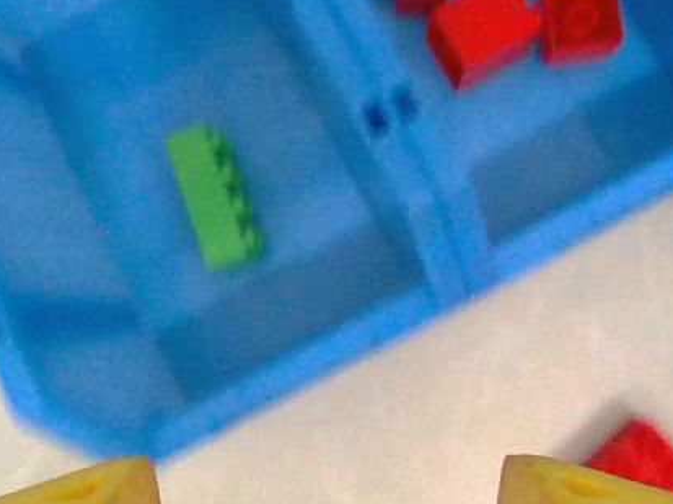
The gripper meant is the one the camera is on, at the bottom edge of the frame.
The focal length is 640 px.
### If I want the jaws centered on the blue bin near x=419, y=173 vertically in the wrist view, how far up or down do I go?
Up by 0.6cm.

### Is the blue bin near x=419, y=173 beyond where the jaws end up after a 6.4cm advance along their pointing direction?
Yes.

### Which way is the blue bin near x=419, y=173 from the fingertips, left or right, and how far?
Right by 3.0cm.

